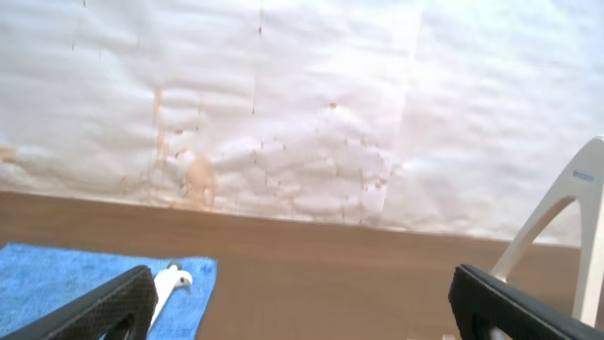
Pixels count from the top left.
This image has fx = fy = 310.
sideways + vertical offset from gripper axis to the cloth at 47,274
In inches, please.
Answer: 13.1 left and 8.6 down
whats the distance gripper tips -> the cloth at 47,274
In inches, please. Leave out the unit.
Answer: 17.5
